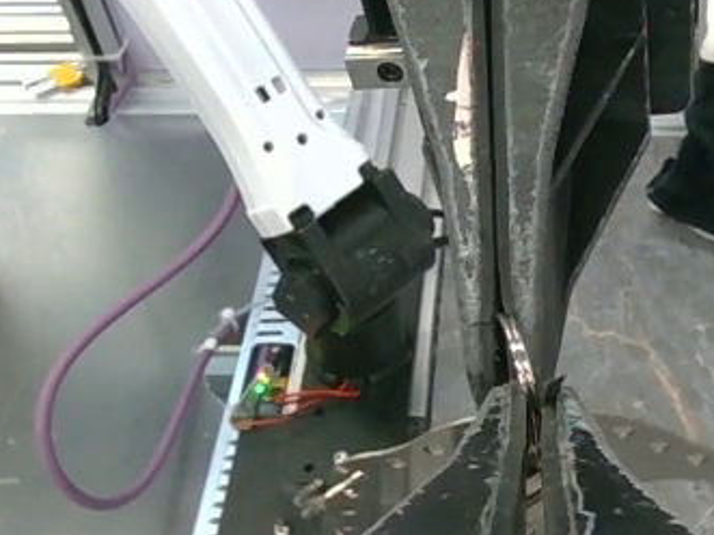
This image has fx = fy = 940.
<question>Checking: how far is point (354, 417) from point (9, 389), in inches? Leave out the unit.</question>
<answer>9.1</answer>
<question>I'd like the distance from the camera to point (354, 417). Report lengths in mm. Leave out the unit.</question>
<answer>591</answer>
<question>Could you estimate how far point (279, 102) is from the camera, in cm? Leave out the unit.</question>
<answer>49.8</answer>
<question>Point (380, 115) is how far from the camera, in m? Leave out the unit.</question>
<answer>0.799</answer>
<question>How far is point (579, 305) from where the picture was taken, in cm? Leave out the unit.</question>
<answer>63.2</answer>
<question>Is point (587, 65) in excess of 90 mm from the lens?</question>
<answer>yes</answer>
